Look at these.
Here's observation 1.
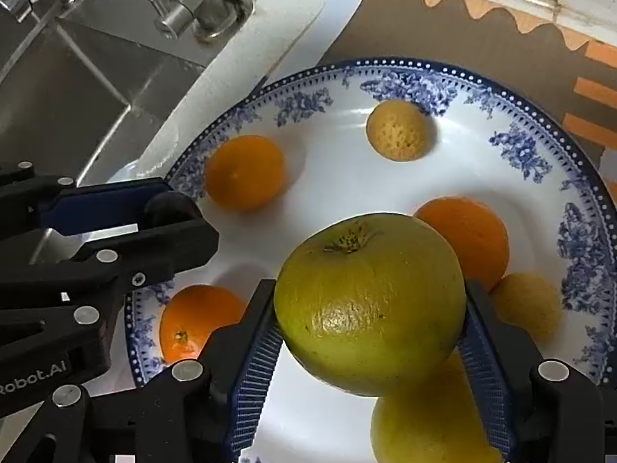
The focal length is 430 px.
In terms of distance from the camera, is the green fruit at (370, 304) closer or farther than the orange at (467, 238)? closer
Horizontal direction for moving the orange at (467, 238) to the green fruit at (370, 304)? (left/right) left
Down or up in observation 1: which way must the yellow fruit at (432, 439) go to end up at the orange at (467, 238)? up
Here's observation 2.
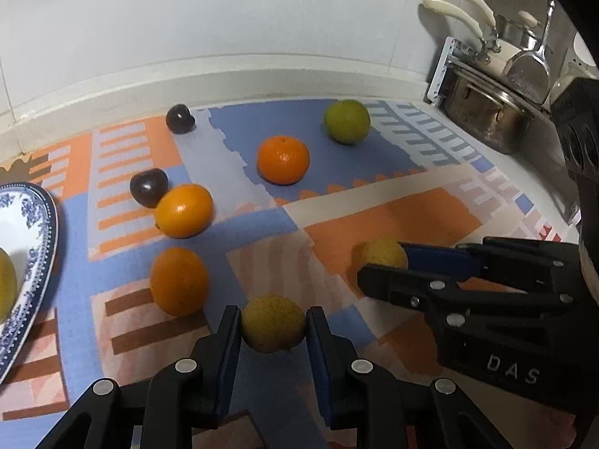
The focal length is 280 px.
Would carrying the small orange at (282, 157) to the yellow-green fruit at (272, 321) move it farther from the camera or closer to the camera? closer
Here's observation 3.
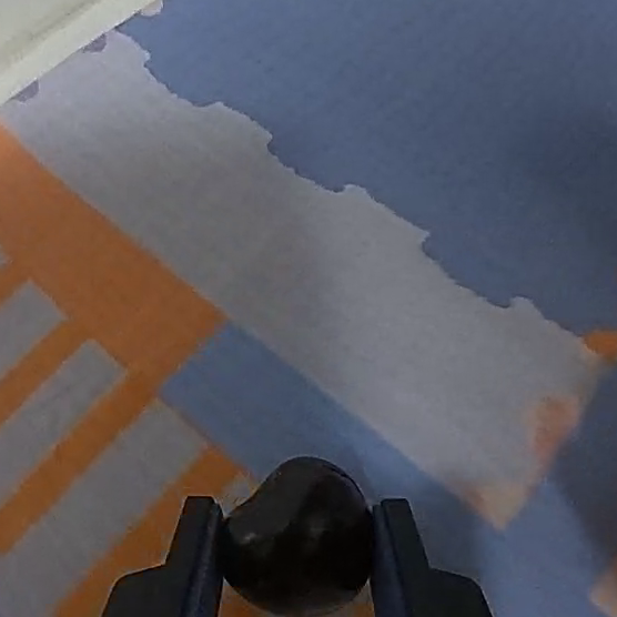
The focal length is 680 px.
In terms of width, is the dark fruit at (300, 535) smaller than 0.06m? yes
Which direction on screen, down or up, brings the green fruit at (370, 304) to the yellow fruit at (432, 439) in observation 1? down
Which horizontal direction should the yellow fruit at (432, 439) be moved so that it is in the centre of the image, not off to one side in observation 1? left
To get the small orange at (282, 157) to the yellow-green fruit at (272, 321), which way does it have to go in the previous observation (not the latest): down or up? down
